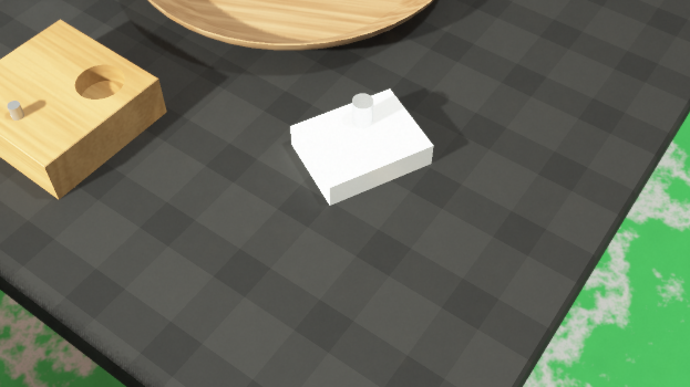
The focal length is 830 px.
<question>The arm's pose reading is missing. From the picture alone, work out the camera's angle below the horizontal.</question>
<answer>53°</answer>
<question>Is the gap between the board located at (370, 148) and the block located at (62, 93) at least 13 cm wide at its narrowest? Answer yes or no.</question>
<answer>No</answer>
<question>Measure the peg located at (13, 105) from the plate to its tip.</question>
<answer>1 cm</answer>
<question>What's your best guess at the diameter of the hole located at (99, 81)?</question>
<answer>3 cm</answer>
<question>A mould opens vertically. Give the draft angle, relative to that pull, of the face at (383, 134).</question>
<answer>90°</answer>
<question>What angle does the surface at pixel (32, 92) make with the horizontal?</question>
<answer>0°</answer>
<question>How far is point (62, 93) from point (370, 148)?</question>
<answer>18 cm</answer>
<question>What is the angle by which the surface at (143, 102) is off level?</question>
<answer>90°</answer>
